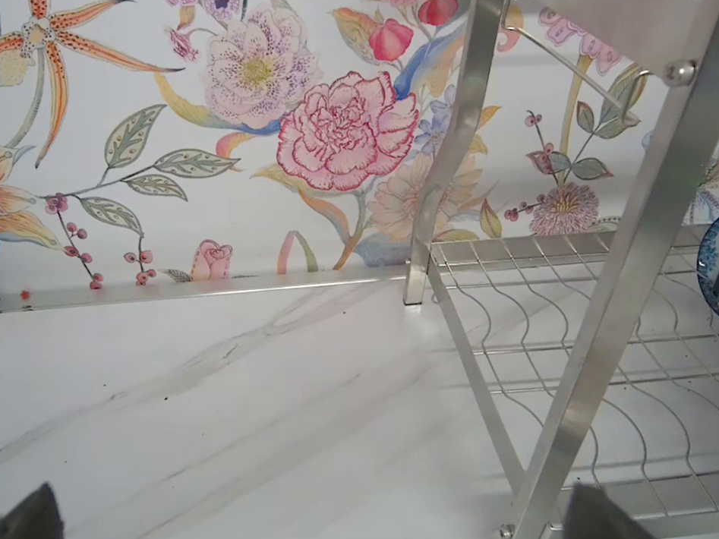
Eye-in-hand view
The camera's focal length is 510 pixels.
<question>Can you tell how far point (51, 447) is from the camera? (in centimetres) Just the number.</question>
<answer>44.1</answer>
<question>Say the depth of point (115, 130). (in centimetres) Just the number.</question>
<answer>50.3</answer>
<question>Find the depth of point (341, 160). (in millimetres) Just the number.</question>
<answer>578</answer>
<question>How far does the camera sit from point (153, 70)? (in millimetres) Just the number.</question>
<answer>476</answer>
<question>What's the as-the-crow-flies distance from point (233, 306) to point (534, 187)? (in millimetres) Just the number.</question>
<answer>394</answer>
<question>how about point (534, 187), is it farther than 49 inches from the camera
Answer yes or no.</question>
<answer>No.</answer>
